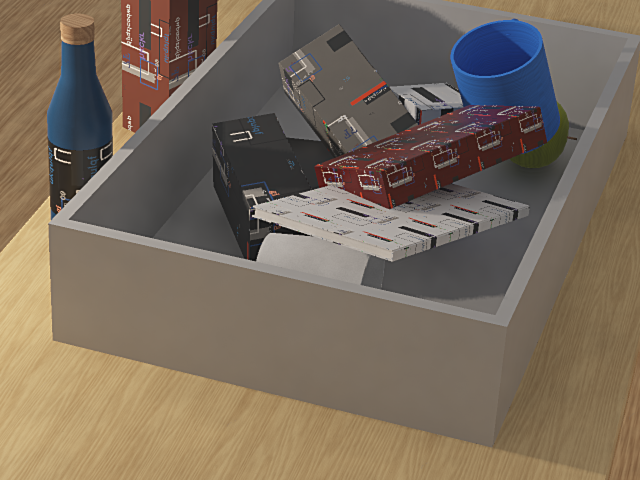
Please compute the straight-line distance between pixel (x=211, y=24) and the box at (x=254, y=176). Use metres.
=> 0.27 meters
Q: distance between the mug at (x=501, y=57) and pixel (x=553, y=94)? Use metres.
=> 0.07 meters
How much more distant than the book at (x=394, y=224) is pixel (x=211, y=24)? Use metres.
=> 0.34 meters
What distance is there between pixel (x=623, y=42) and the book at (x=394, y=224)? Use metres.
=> 0.50 meters
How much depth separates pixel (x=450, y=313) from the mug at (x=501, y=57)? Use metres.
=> 0.39 meters
